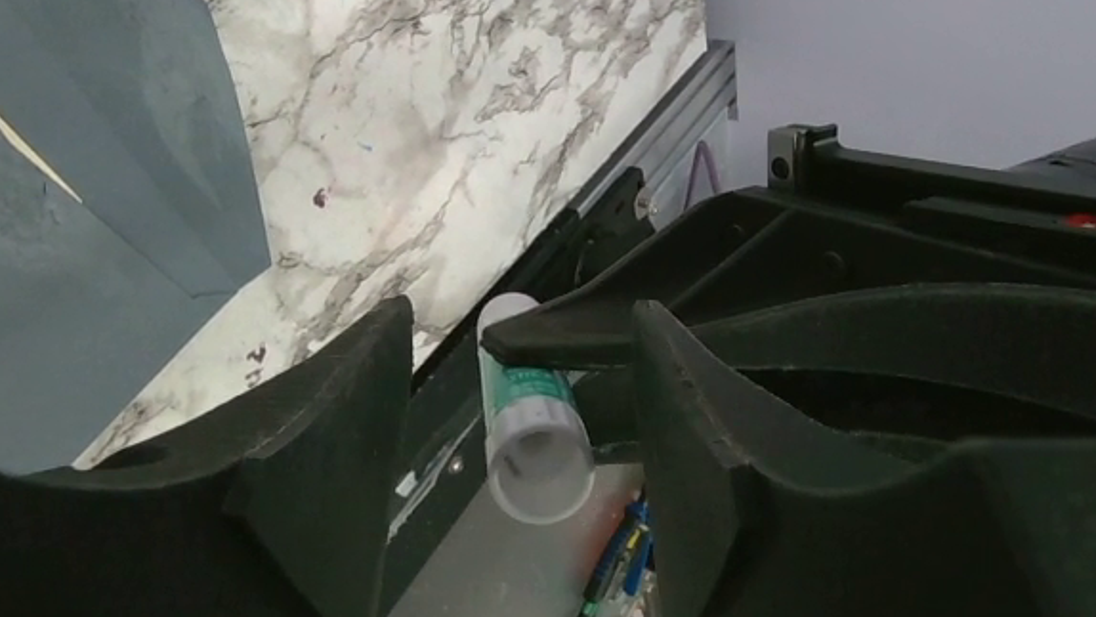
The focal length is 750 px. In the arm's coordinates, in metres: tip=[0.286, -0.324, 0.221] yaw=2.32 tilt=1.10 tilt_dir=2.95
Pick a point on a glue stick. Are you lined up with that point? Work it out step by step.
Glue stick: at (535, 451)
Spot straight below the gripper: (32, 174)
Error right in the picture ≈ -0.013 m (measured in the arm's xy plane; from this camera angle, the point appears right of the landing spot)
Error up in the picture ≈ -0.019 m
Picture right, in the arm's axes = (cos(yaw), sin(yaw)) = (cos(2.32), sin(2.32)) = (-0.681, 0.732)
Picture up, in the arm's axes = (-sin(yaw), cos(yaw)) = (-0.732, -0.681)
Move = error right × picture right + error up × picture up = -0.013 × (-0.681, 0.732) + (-0.019) × (-0.732, -0.681) = (0.023, 0.003) m
New position = tip + move = (0.286, -0.324) + (0.023, 0.003) = (0.309, -0.321) m
Length of the move = √(0.023² + 0.003²) = 0.023 m
Lined up (within 0.02 m)? 0.023 ≥ 0.02, so no
